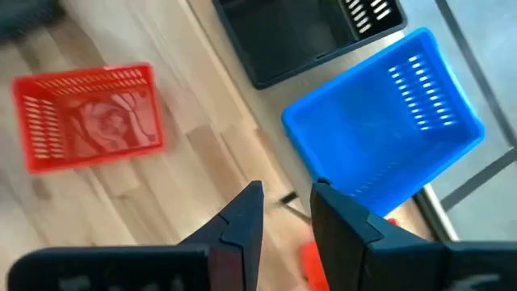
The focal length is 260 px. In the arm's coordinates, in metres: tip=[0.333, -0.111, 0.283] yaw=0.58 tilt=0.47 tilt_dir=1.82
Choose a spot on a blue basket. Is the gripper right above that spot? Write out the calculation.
Blue basket: pixel (386, 149)
Spot straight below the gripper: (239, 174)
Gap right in the picture ≈ 0.148 m
Gap up in the picture ≈ 0.029 m
Picture right, in the arm's axes = (cos(yaw), sin(yaw)) = (cos(0.58), sin(0.58)) = (0.836, 0.548)
Picture up, in the arm's axes = (-sin(yaw), cos(yaw)) = (-0.548, 0.836)
Move = gap right · picture right + gap up · picture up = 0.148 · (0.836, 0.548) + 0.029 · (-0.548, 0.836) = (0.108, 0.105) m
Target = tip + move = (0.333, -0.111) + (0.108, 0.105) = (0.441, -0.006) m
Distance to move = √(0.108² + 0.105²) = 0.151 m
Lined up (within 0.02 m)? 0.151 ≥ 0.02, so no
